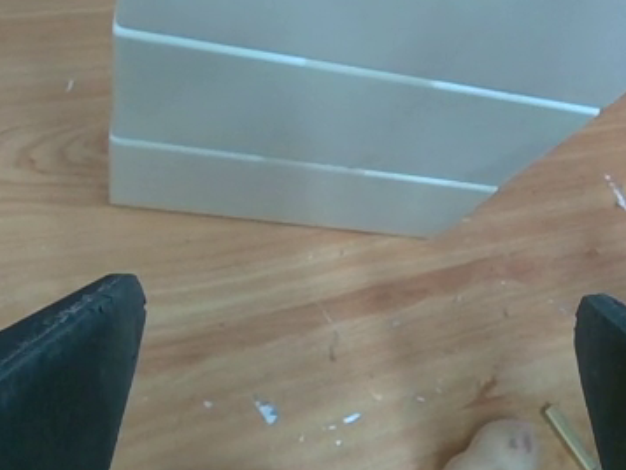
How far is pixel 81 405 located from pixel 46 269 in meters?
0.25

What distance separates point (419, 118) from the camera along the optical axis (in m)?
0.27

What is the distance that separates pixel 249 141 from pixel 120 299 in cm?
16.2

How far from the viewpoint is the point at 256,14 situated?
0.21 meters

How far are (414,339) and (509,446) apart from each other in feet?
0.23

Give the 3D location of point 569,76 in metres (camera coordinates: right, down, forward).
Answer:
(0.084, -0.052, 0.242)

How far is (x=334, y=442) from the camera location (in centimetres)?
36.8

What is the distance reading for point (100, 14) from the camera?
404mm

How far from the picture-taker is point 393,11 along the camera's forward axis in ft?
0.69

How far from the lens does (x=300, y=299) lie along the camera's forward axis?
38.6cm

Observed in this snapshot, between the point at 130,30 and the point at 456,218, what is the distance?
204 mm

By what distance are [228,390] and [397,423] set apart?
3.36 inches

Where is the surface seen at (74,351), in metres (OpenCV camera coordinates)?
(-0.036, 0.018, 0.118)

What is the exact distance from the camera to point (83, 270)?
14.31 inches

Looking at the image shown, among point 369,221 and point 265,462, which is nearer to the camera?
point 265,462

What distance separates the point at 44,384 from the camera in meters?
0.11

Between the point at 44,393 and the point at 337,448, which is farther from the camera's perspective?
the point at 337,448

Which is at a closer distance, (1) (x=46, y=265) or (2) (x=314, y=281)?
(1) (x=46, y=265)

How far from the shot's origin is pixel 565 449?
15.58 inches

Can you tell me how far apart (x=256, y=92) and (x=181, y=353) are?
15.5 cm

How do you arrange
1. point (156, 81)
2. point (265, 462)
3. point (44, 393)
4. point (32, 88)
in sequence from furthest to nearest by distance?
point (32, 88) → point (265, 462) → point (156, 81) → point (44, 393)

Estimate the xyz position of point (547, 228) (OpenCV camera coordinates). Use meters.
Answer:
(0.137, -0.004, 0.435)

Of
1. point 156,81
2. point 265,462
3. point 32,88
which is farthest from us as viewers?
point 32,88
